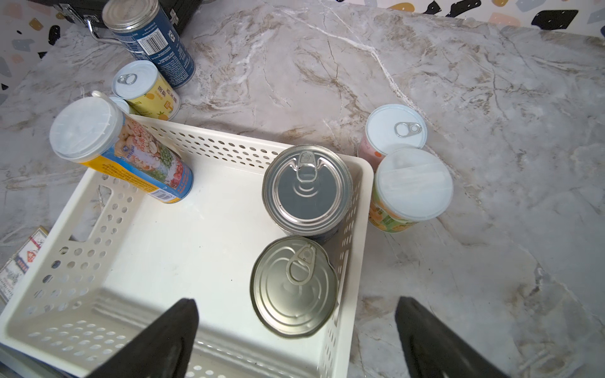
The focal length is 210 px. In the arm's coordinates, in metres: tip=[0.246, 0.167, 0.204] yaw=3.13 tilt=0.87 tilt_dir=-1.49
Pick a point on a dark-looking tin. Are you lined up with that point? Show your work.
Dark-looking tin: pixel (293, 280)
Where the gripper would land, going straight down: (310, 298)
Gap right in the image ≈ -0.013 m
Gap up in the image ≈ 0.013 m
Image right, in the arm's axes = (cos(yaw), sin(yaw)) = (cos(3.13), sin(3.13)) = (-1.000, 0.012)
Image up, in the arm's axes = (-sin(yaw), cos(yaw)) = (-0.012, -1.000)
Move = gap right × image right + gap up × image up = -0.013 × (-1.000, 0.012) + 0.013 × (-0.012, -1.000) = (0.013, -0.013) m
New position = tip + move = (0.246, 0.167) + (0.013, -0.013) = (0.259, 0.154) m
Length of the move = √(0.013² + (-0.013)²) = 0.018 m
Lined up (within 0.02 m)? 0.018 < 0.02, so yes
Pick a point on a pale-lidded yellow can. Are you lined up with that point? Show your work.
Pale-lidded yellow can: pixel (139, 84)
Where the gripper would land, going straight down: (310, 298)
Gap right in the image ≈ -0.265 m
Gap up in the image ≈ 0.276 m
Image right, in the arm's axes = (cos(yaw), sin(yaw)) = (cos(3.13), sin(3.13)) = (-1.000, 0.012)
Image up, in the arm's axes = (-sin(yaw), cos(yaw)) = (-0.012, -1.000)
Move = gap right × image right + gap up × image up = -0.265 × (-1.000, 0.012) + 0.276 × (-0.012, -1.000) = (0.262, -0.279) m
New position = tip + move = (0.246, 0.167) + (0.262, -0.279) = (0.508, -0.112) m
Length of the move = √(0.262² + (-0.279)²) = 0.383 m
Lined up (within 0.02 m)? 0.383 ≥ 0.02, so no
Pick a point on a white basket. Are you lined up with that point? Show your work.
White basket: pixel (158, 254)
Where the gripper would land, going straight down: (310, 298)
Gap right in the image ≈ -0.221 m
Gap up in the image ≈ 0.044 m
Image right, in the arm's axes = (cos(yaw), sin(yaw)) = (cos(3.13), sin(3.13)) = (-1.000, 0.012)
Image up, in the arm's axes = (-sin(yaw), cos(yaw)) = (-0.012, -1.000)
Move = gap right × image right + gap up × image up = -0.221 × (-1.000, 0.012) + 0.044 × (-0.012, -1.000) = (0.220, -0.047) m
New position = tip + move = (0.246, 0.167) + (0.220, -0.047) = (0.466, 0.120) m
Length of the move = √(0.220² + (-0.047)²) = 0.225 m
Lined up (within 0.02 m)? 0.225 ≥ 0.02, so no
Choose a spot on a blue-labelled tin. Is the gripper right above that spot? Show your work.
Blue-labelled tin: pixel (137, 21)
Where the gripper would land, going straight down: (310, 298)
Gap right in the image ≈ -0.243 m
Gap up in the image ≈ 0.333 m
Image right, in the arm's axes = (cos(yaw), sin(yaw)) = (cos(3.13), sin(3.13)) = (-1.000, 0.012)
Image up, in the arm's axes = (-sin(yaw), cos(yaw)) = (-0.012, -1.000)
Move = gap right × image right + gap up × image up = -0.243 × (-1.000, 0.012) + 0.333 × (-0.012, -1.000) = (0.239, -0.336) m
New position = tip + move = (0.246, 0.167) + (0.239, -0.336) = (0.485, -0.169) m
Length of the move = √(0.239² + (-0.336)²) = 0.412 m
Lined up (within 0.02 m)? 0.412 ≥ 0.02, so no
